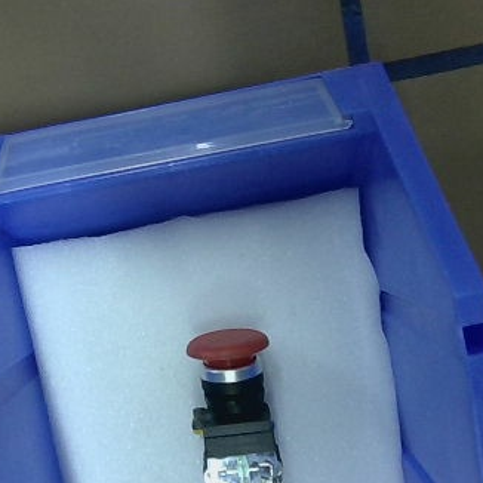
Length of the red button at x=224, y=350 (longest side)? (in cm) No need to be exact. 3 cm
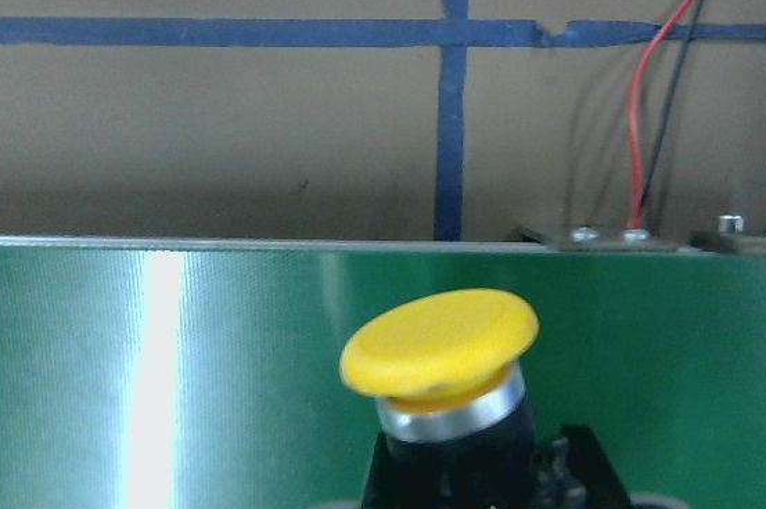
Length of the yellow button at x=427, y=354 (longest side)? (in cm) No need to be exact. 4 cm
